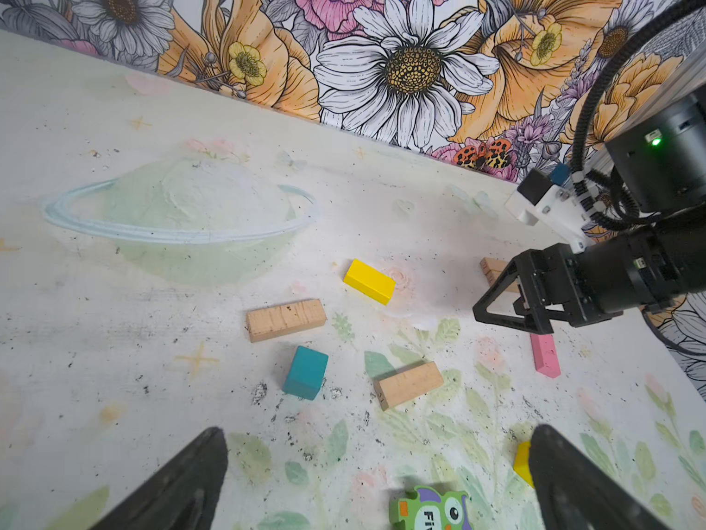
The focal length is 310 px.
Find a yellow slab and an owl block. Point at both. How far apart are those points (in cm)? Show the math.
Yellow slab: at (365, 279), depth: about 38.3 cm
Owl block: at (430, 516), depth: about 25.5 cm
Difference in the image plane: about 18.6 cm
Depth difference = 38.3 - 25.5 = 12.8 cm
Total distance = sqrt(difference in the image plane^2 + depth difference^2) = sqrt(18.6^2 + 12.8^2) = 22.6 cm
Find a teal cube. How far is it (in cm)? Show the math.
Position in the image: (303, 383)
Edge pixels: (290, 368), (323, 379)
Size in the image = sqrt((323 - 290)^2 + (379 - 368)^2) = 35 px
Real size: about 3.0 cm
Depth = focal length * real size / size in the image = 310 * 3.0 / 35 = 26.6 cm
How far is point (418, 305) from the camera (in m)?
0.412
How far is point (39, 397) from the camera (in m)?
0.219
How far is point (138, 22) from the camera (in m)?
0.464
